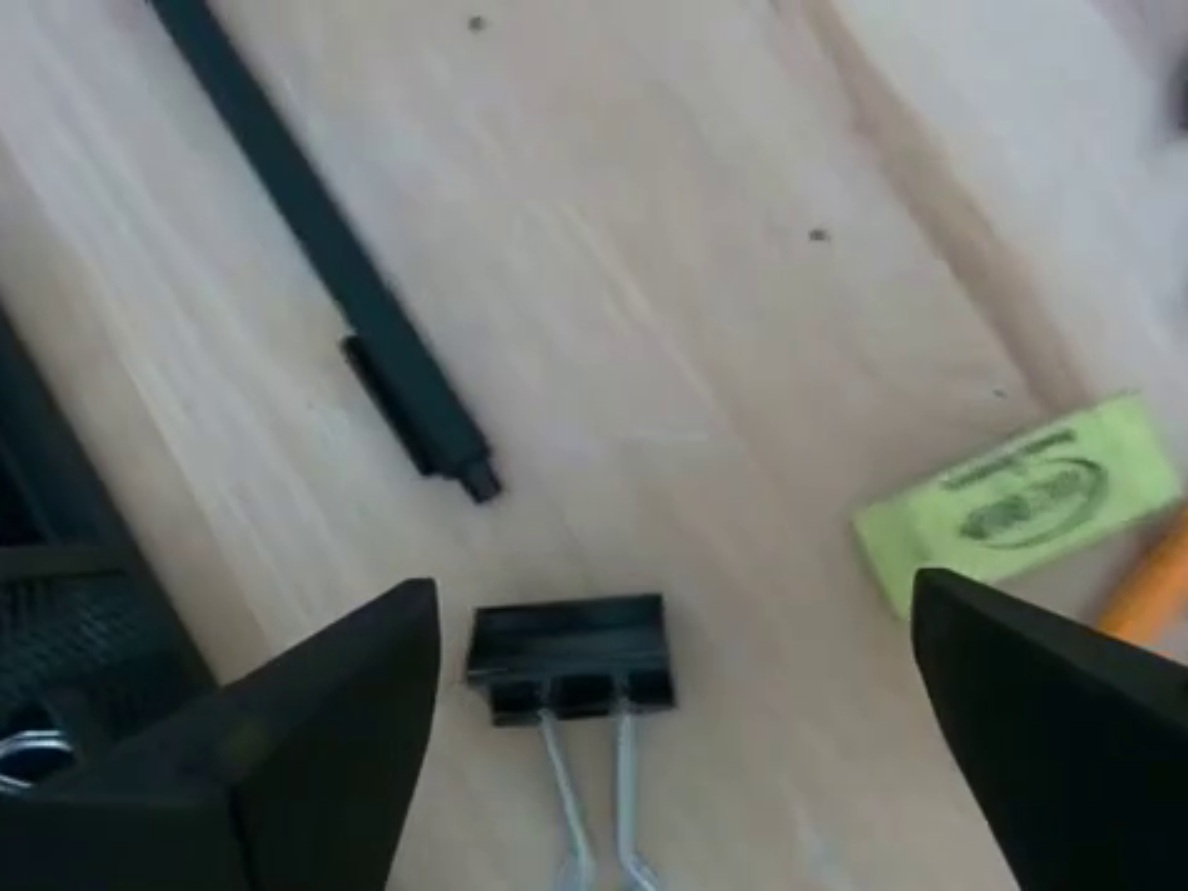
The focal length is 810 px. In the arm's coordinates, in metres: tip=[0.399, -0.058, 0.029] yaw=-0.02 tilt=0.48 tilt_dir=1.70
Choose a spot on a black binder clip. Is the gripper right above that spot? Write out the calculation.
Black binder clip: pixel (568, 661)
Going straight down, the gripper lands at: (668, 591)
Offset right in the image ≈ -0.016 m
Offset up in the image ≈ -0.010 m
Image right, in the arm's axes = (cos(yaw), sin(yaw)) = (cos(-0.02), sin(-0.02)) = (1.000, -0.020)
Image up, in the arm's axes = (-sin(yaw), cos(yaw)) = (0.020, 1.000)
Move = offset right × image right + offset up × image up = -0.016 × (1.000, -0.020) + (-0.010) × (0.020, 1.000) = (-0.016, -0.010) m
Goal = tip + move = (0.399, -0.058) + (-0.016, -0.010) = (0.383, -0.068) m
Distance to move = √((-0.016)² + (-0.010)²) = 0.019 m
Lined up (within 0.02 m)? 0.019 < 0.02, so yes
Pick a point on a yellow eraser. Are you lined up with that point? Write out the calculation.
Yellow eraser: pixel (1074, 479)
Going straight down, the gripper lands at: (668, 591)
Offset right in the image ≈ 0.066 m
Offset up in the image ≈ 0.017 m
Image right, in the arm's axes = (cos(yaw), sin(yaw)) = (cos(-0.02), sin(-0.02)) = (1.000, -0.020)
Image up, in the arm's axes = (-sin(yaw), cos(yaw)) = (0.020, 1.000)
Move = offset right × image right + offset up × image up = 0.066 × (1.000, -0.020) + 0.017 × (0.020, 1.000) = (0.066, 0.016) m
Goal = tip + move = (0.399, -0.058) + (0.066, 0.016) = (0.465, -0.042) m
Distance to move = √(0.066² + 0.016²) = 0.068 m
Lined up (within 0.02 m)? 0.068 ≥ 0.02, so no
